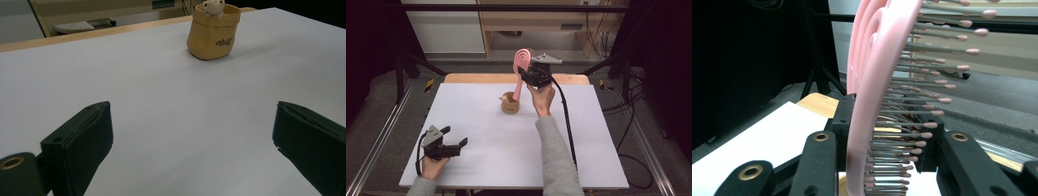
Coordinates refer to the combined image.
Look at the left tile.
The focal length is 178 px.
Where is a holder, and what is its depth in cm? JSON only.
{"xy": [213, 34], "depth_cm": 28.3}
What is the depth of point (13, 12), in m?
1.020
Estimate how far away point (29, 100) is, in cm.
22.3
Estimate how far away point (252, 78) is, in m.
0.280
